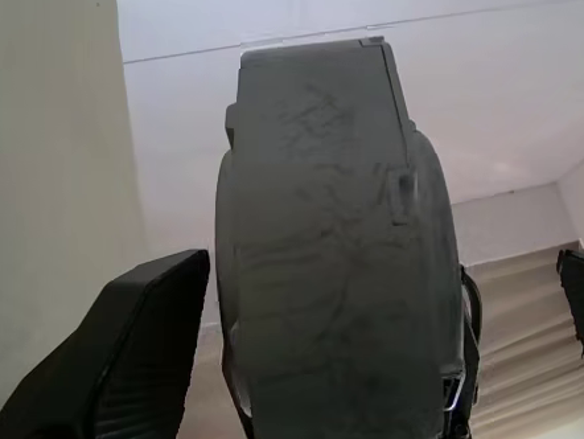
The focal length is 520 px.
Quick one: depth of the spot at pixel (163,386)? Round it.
8 centimetres
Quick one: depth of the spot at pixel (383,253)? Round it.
8 centimetres
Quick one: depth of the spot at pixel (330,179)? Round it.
9 centimetres
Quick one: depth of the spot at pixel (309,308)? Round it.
8 centimetres
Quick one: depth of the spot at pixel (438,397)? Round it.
8 centimetres
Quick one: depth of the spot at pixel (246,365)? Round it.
8 centimetres
